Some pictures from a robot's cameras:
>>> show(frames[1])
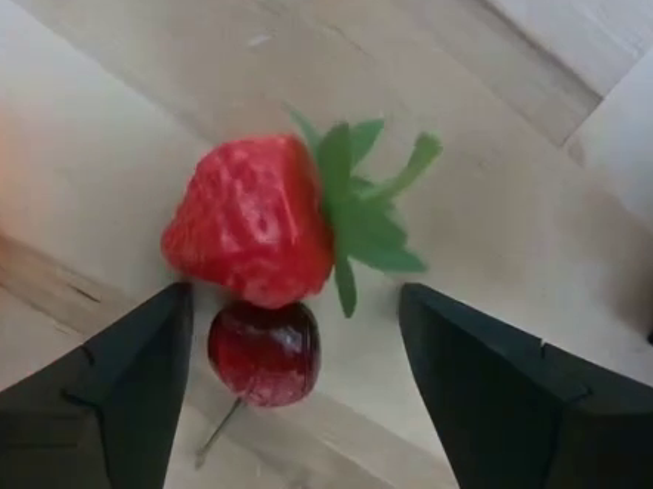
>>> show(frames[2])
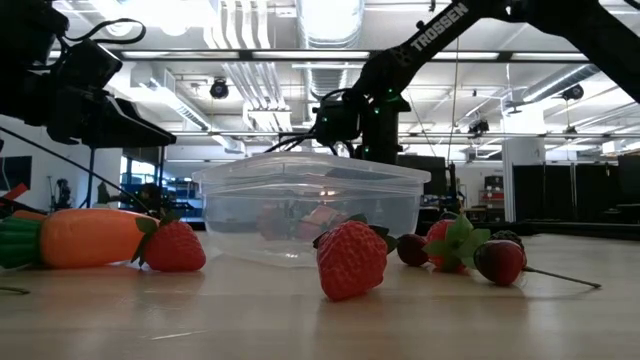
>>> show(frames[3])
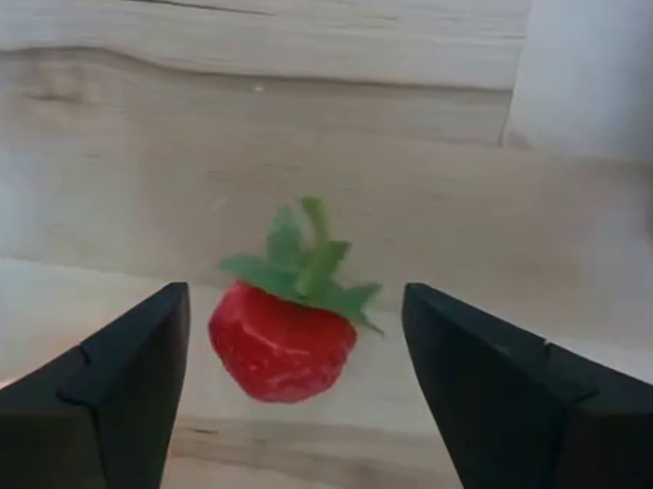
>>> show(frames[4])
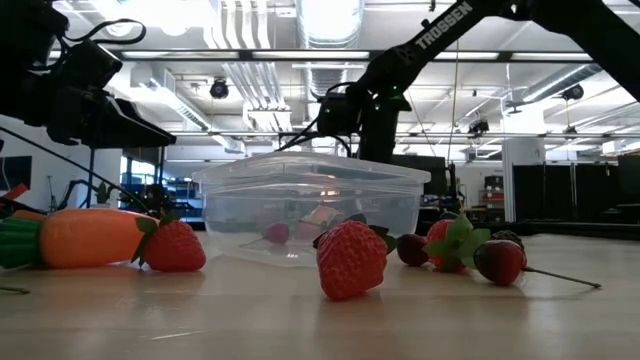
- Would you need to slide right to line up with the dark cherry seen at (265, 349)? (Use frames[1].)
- No.
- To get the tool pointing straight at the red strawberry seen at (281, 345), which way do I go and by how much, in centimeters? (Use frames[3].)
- Left by 0.6 centimetres, down by 1.0 centimetres.
